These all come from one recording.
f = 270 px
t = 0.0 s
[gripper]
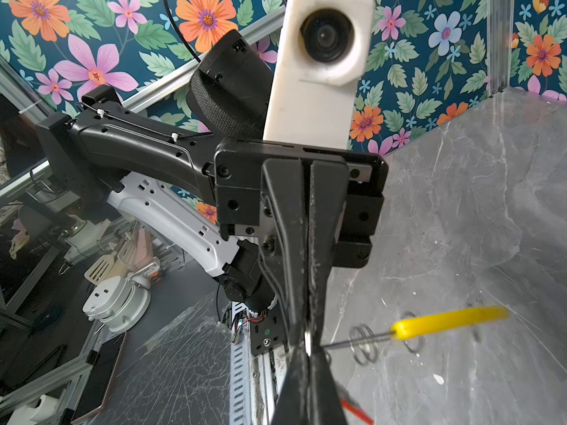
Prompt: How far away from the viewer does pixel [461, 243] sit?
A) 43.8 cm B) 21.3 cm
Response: A

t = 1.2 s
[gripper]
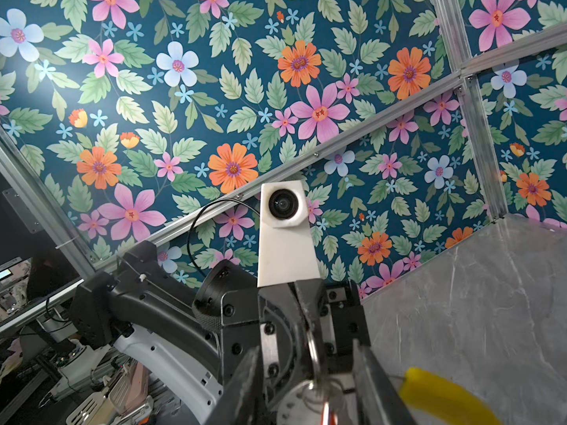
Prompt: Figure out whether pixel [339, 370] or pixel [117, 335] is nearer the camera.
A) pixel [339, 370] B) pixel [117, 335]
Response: A

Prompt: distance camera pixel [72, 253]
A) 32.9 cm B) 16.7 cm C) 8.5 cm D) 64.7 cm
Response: D

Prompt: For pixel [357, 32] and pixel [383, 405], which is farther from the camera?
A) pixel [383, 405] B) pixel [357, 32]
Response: B

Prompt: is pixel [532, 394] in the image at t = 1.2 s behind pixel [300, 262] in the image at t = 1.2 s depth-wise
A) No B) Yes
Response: B

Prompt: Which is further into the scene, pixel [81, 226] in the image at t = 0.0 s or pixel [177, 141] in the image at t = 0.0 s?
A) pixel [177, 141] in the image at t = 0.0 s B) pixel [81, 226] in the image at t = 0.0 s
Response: B

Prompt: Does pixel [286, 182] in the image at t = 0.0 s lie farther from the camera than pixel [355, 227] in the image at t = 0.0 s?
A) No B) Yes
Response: A

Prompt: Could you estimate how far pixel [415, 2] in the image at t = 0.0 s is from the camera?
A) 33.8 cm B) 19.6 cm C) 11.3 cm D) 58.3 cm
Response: D

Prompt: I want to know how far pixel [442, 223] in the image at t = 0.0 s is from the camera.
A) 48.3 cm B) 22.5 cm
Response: A

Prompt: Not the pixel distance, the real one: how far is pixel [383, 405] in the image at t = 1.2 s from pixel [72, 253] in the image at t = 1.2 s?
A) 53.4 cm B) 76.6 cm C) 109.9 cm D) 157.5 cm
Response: B

